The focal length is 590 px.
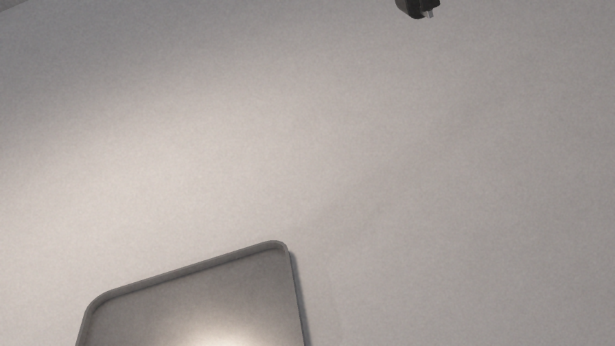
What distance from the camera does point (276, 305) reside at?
2.012 ft

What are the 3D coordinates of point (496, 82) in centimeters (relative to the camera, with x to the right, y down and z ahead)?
(28.5, -13.6, 89.1)

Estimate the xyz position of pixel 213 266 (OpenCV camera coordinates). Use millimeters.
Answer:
(-111, 111, 700)

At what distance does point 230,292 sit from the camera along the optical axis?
0.65 metres

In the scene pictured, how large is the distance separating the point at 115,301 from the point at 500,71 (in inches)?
25.55

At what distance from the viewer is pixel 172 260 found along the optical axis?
0.74 m

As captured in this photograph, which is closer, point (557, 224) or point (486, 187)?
point (557, 224)

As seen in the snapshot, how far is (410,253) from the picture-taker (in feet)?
2.06

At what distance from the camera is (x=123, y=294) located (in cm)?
70.4

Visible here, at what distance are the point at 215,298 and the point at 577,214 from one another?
0.39 metres

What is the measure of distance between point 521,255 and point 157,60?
1.15m

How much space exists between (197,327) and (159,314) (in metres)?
0.06

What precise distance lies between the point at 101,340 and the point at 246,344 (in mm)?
177

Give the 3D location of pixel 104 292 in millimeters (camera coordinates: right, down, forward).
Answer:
(-240, 142, 702)

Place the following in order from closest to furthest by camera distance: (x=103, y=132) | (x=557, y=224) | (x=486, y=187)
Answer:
(x=557, y=224)
(x=486, y=187)
(x=103, y=132)

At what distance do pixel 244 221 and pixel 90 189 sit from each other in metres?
0.35

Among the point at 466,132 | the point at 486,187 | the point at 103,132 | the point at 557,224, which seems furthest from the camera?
the point at 103,132

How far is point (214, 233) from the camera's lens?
0.77 metres

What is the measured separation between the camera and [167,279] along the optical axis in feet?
2.30

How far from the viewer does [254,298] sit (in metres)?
0.63

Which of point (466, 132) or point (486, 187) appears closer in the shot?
point (486, 187)

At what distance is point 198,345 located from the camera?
1.957ft
